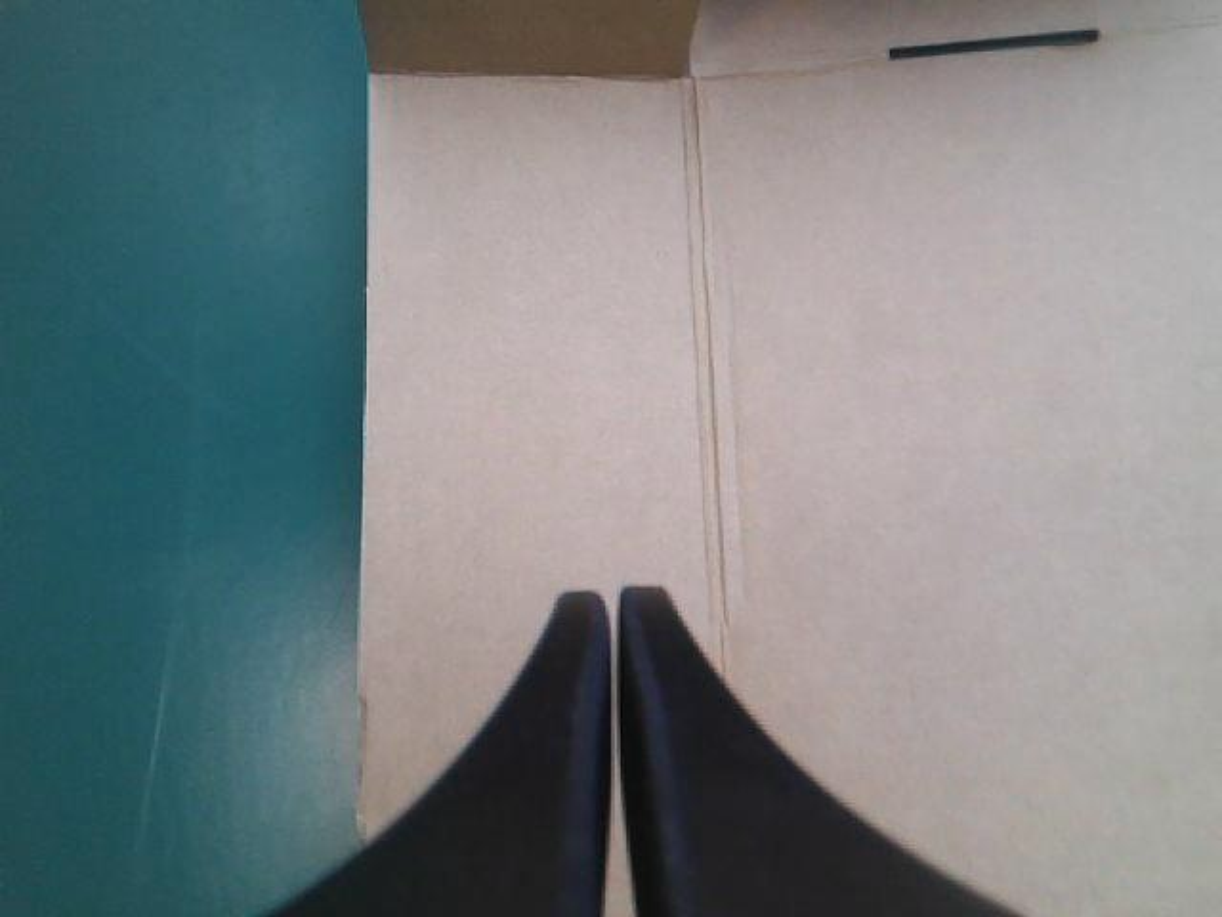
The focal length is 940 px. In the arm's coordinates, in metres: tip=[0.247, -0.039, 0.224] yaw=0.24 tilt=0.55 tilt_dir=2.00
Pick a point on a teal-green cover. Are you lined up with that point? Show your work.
Teal-green cover: at (184, 134)
Going straight down, the gripper lands at: (671, 612)
Offset right in the picture ≈ -0.151 m
Offset up in the picture ≈ 0.154 m
Picture right, in the arm's axes = (cos(yaw), sin(yaw)) = (cos(0.24), sin(0.24)) = (0.971, 0.238)
Picture up, in the arm's axes = (-sin(yaw), cos(yaw)) = (-0.238, 0.971)
Move = offset right × picture right + offset up × picture up = -0.151 × (0.971, 0.238) + 0.154 × (-0.238, 0.971) = (-0.183, 0.114) m
New position = tip + move = (0.247, -0.039) + (-0.183, 0.114) = (0.064, 0.075) m
Distance to move = √((-0.183)² + 0.114²) = 0.216 m
Lined up (within 0.02 m)? 0.216 ≥ 0.02, so no
